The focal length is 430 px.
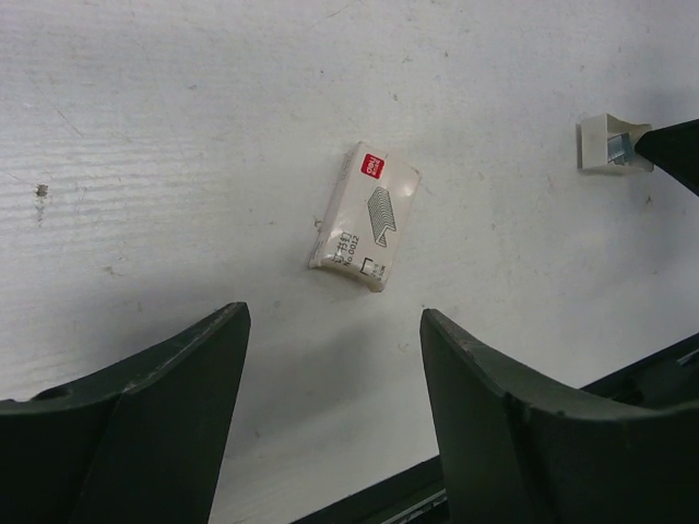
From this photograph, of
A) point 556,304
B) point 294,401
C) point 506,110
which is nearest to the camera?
point 294,401

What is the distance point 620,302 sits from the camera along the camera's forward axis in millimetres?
278

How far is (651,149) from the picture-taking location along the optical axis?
25.3 centimetres

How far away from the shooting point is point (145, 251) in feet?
0.490

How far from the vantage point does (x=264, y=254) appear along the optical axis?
169 mm

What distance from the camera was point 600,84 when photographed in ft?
0.869

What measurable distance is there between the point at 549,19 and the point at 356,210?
0.591 feet

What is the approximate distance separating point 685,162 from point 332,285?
0.216 meters

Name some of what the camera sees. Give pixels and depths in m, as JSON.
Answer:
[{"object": "tray", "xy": [599, 142], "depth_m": 0.252}, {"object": "flat staple-box sleeve", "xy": [366, 215], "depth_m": 0.170}]

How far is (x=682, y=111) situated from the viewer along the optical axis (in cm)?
30.9

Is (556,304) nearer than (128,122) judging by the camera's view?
No

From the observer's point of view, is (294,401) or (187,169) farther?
(294,401)

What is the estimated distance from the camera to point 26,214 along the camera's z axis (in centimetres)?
13.3

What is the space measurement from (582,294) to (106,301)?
0.829 ft

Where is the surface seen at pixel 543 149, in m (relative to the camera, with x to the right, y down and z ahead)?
(0.111, -0.067, 0.242)

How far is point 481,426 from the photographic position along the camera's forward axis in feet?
0.265

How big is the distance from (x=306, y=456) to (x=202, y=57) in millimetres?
162

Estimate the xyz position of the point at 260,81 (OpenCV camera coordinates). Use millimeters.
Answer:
(-34, -73, 167)
